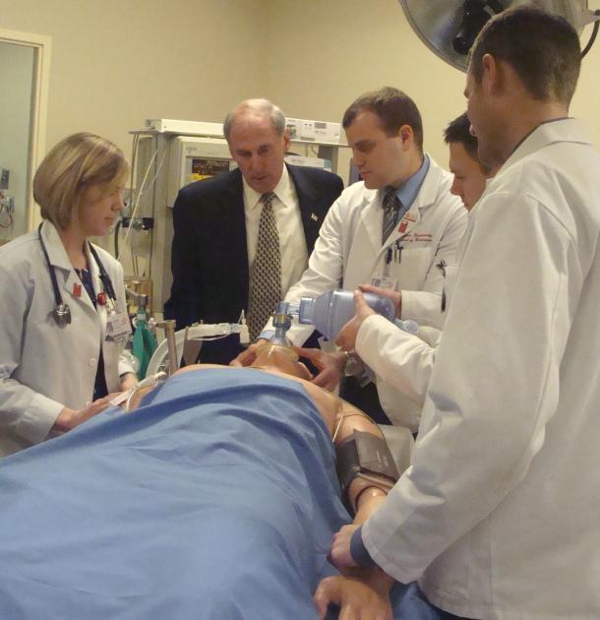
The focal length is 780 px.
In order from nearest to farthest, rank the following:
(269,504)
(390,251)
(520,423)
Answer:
(520,423) → (269,504) → (390,251)

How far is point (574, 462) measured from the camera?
1.15 m

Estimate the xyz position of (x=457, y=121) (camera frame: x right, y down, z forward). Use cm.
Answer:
(41, -49, 202)

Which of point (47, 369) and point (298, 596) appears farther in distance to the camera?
point (47, 369)

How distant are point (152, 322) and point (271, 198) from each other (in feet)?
2.44

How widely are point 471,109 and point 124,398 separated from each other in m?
1.12

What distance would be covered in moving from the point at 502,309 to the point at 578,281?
12cm

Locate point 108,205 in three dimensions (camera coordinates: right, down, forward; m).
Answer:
(-0.53, -0.29, 2.14)

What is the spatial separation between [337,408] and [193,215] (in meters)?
1.21

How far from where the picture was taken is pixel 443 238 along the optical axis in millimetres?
2451

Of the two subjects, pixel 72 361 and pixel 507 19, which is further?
pixel 72 361

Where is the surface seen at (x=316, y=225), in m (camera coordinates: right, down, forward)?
(0.06, -0.32, 2.95)

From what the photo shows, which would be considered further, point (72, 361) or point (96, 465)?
point (72, 361)

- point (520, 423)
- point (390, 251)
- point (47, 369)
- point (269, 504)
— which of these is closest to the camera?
point (520, 423)

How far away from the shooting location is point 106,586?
1.04 meters

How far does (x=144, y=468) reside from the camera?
4.49 ft

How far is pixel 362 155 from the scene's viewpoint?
2426mm

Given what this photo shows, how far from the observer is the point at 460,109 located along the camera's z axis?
4.25 m

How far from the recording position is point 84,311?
6.93ft

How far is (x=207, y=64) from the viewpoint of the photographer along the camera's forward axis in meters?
5.12

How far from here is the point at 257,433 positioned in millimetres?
1560

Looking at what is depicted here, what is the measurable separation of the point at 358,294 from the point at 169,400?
608mm

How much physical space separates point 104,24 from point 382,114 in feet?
9.24
